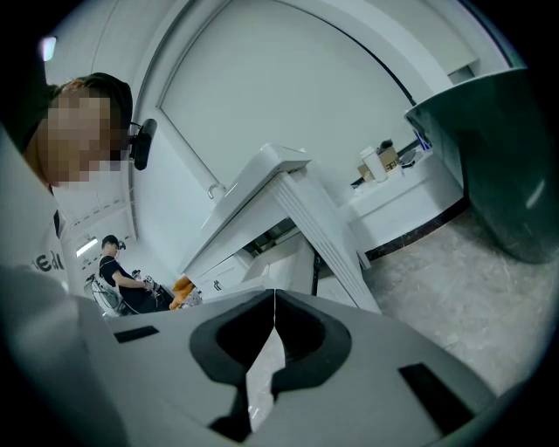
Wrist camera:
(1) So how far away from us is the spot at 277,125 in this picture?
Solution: 752 millimetres.
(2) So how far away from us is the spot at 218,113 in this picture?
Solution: 810 millimetres.
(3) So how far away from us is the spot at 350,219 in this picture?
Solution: 695 millimetres.
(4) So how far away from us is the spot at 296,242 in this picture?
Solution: 409 millimetres.
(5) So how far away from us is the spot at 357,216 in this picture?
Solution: 670 millimetres.
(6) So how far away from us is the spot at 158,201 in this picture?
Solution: 1385 millimetres.
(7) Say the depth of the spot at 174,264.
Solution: 2221 millimetres.
